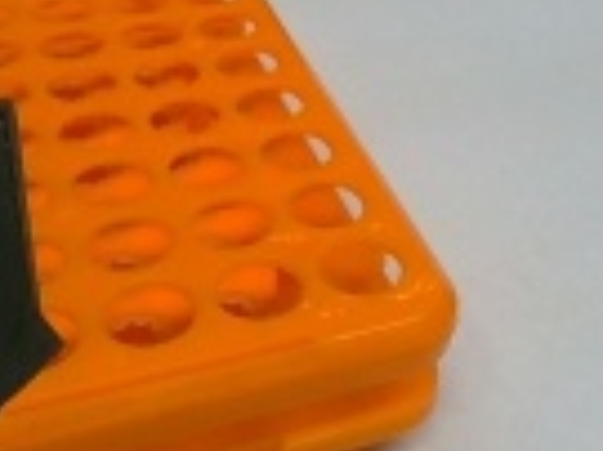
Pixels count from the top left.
- depth of pixel <533, 439>: 23.6 centimeters
- pixel <480, 109> distance to camera: 34.8 centimeters
- depth at pixel <198, 395>: 19.1 centimeters
- pixel <533, 439> → pixel <480, 109> length: 14.6 centimeters
- pixel <596, 37>/pixel <480, 185> closer to camera: Pixel <480, 185>
- pixel <506, 60> z distance from camera: 37.8 centimeters
